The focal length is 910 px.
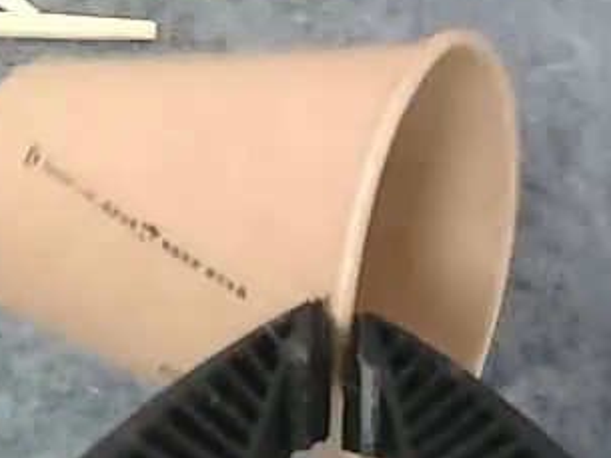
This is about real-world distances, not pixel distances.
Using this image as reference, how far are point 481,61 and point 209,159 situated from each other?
58mm

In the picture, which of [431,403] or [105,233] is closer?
[431,403]

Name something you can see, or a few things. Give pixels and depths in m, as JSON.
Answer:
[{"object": "paper cup", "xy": [209, 205], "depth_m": 0.152}]

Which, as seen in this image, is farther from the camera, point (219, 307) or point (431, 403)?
point (219, 307)

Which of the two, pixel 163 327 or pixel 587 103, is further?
pixel 587 103

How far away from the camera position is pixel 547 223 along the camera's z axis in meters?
0.263

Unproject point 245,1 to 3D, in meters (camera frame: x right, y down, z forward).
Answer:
(-0.016, -0.060, 0.239)

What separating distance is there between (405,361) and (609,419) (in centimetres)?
16.9

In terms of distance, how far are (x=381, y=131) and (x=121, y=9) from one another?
116 millimetres

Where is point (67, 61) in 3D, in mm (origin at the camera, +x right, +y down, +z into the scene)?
(-55, -39, 215)

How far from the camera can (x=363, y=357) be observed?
12.0 cm

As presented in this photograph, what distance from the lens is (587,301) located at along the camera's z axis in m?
0.265

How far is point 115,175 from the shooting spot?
0.169m

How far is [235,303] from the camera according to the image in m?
0.148

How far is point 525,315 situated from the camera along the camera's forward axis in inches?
10.23

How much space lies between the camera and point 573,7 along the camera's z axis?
266 millimetres

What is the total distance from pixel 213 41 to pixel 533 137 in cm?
9.7

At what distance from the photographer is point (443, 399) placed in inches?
4.43
